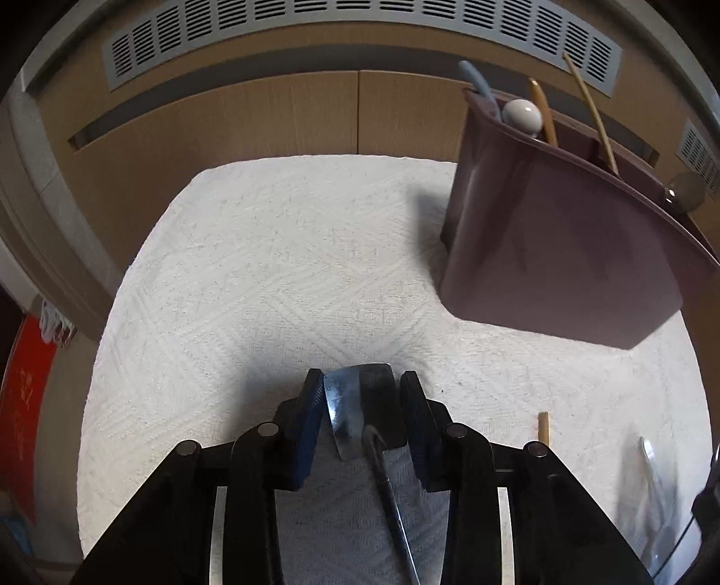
**The white cloth located at (270, 293) or the small metal shovel-shaped spoon located at (356, 405): which one is nearer the camera? Answer in a sentence.**
Comparing the white cloth located at (270, 293) with the small metal shovel-shaped spoon located at (356, 405), the nearer to the camera is the small metal shovel-shaped spoon.

**For pixel (139, 318) and pixel (157, 243), whose distance to the camera is larger? Answer in a sentence.**
Of pixel (139, 318) and pixel (157, 243), the camera is farther from pixel (157, 243).

**Now determine: pixel (336, 535) or pixel (371, 348), which is farther from the camera? Answer in a sentence.**
Of pixel (336, 535) and pixel (371, 348), the one with the larger depth is pixel (371, 348).

**Assess if pixel (209, 454) is at a larger distance from the camera than pixel (243, 266). Reply YES or NO.**
NO

**Estimate the distance from the camera to pixel (498, 357). Answer in a sentence.**
Pixel (498, 357) has a depth from the camera of 13.2 centimeters.

**How far from the small metal shovel-shaped spoon located at (356, 405) is the white cloth located at (270, 293)? Answer in a sentence.**
A string stretched from the white cloth located at (270, 293) to the small metal shovel-shaped spoon located at (356, 405) would measure 8.0 centimeters.

